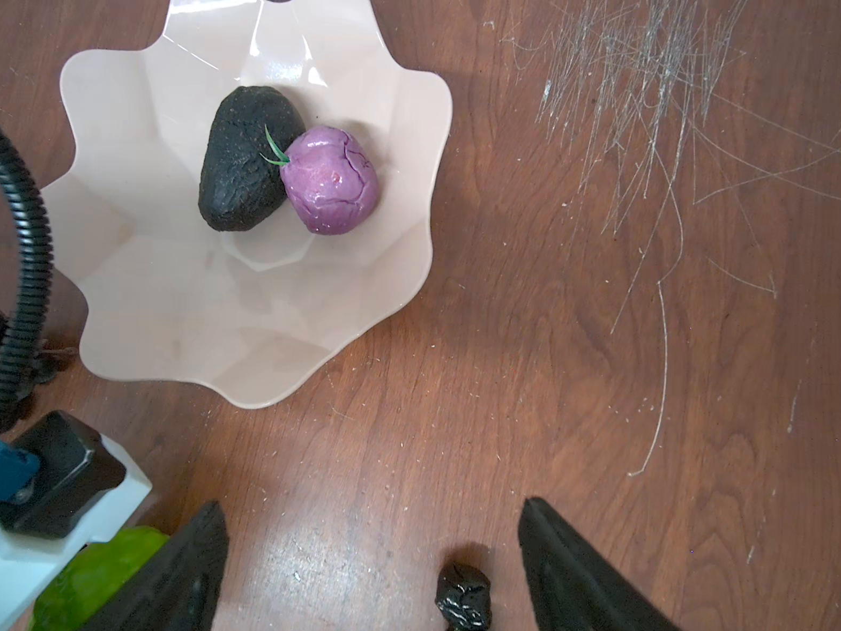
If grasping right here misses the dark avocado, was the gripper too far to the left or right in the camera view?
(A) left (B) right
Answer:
B
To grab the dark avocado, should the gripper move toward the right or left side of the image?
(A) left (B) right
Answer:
A
